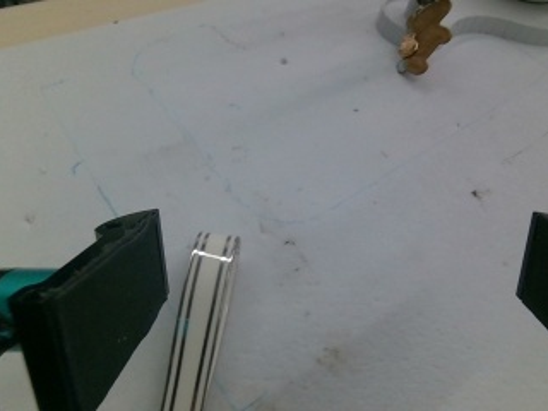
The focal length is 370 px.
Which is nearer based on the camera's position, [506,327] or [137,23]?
[506,327]

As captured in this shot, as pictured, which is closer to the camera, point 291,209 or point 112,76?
point 291,209

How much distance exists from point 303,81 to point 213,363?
186 mm

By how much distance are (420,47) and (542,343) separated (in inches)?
7.92

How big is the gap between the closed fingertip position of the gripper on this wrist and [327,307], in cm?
6.4

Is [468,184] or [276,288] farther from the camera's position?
[468,184]

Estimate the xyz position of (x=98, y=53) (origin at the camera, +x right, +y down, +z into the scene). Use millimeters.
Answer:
(-114, -99, 251)

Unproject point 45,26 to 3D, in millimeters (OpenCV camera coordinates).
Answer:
(-171, -135, 293)

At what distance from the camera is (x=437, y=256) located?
182mm

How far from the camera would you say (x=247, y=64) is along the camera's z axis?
256 mm

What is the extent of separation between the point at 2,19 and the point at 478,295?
0.373 metres

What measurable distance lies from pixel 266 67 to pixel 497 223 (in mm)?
177

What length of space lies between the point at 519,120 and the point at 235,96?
0.645ft

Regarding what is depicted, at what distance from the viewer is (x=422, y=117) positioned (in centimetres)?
23.9

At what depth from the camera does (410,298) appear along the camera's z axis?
168 millimetres

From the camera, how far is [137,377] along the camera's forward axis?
0.145 m

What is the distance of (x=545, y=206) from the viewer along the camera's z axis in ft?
0.672

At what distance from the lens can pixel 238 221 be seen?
18.6 centimetres

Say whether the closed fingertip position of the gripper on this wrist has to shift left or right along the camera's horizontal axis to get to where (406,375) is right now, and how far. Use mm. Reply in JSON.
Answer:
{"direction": "right", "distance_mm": 36}

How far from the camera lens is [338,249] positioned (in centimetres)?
18.1

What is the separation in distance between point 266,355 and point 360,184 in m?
0.104

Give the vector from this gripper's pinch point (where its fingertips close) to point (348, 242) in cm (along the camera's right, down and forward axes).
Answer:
(1.8, 1.1, 7.1)

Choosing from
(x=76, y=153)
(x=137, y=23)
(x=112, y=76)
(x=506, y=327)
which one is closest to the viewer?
(x=506, y=327)

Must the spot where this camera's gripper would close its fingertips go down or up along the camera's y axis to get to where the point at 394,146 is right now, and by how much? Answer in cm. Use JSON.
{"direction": "up", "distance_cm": 4.4}

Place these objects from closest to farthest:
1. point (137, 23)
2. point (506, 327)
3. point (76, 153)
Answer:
point (506, 327)
point (76, 153)
point (137, 23)

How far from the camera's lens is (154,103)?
0.228 metres

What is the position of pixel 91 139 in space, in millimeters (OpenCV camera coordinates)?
(-98, -36, 210)
